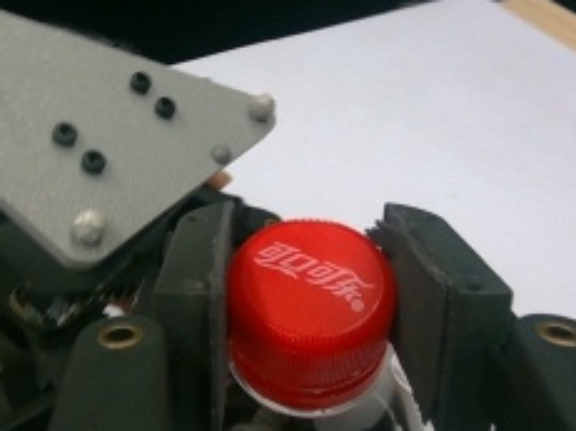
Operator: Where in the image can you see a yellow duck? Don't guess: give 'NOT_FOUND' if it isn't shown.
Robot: NOT_FOUND
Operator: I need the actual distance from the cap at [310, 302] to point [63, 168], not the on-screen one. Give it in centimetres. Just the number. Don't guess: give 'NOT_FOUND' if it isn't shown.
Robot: 5.3
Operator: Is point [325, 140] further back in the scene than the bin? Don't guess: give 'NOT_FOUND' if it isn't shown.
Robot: NOT_FOUND
